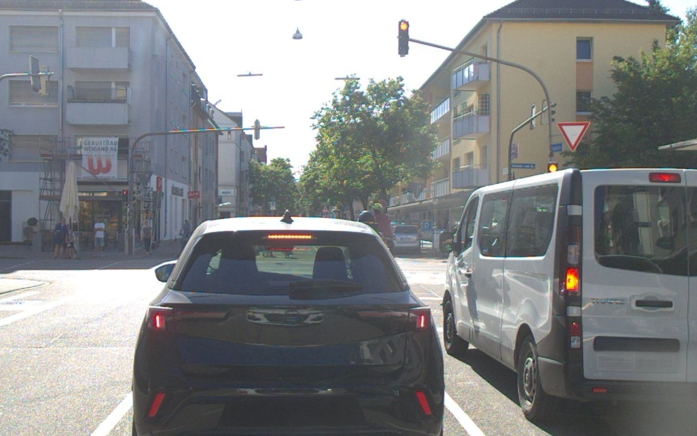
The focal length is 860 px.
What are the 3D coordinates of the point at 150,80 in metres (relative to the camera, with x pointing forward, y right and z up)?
(46.35, -10.73, 7.09)

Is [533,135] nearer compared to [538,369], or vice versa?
[538,369]

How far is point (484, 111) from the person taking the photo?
167ft

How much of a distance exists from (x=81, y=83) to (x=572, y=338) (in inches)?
1725

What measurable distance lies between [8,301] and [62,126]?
102 ft

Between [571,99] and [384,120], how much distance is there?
12.5 metres

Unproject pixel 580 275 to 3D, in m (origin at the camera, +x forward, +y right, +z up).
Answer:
(6.37, 1.69, -0.40)

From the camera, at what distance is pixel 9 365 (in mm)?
9199

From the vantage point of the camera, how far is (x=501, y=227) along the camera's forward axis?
27.3ft

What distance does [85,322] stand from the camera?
42.9 feet

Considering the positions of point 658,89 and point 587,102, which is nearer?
point 658,89

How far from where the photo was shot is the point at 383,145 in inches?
2073

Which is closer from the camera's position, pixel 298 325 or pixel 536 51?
pixel 298 325

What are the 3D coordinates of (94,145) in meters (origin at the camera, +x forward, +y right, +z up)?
(43.75, -13.02, 3.53)

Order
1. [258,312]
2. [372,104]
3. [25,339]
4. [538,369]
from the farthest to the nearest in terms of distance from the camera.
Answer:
[372,104] > [25,339] > [538,369] > [258,312]

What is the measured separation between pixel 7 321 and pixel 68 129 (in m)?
34.9

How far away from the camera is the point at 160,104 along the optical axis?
49.2 meters

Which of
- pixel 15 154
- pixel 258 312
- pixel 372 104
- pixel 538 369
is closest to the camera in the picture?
pixel 258 312

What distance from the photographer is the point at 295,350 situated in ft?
14.8

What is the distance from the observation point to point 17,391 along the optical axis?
307 inches

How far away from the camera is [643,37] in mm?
48050

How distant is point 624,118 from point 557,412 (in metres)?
43.8

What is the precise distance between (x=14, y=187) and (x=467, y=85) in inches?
1011
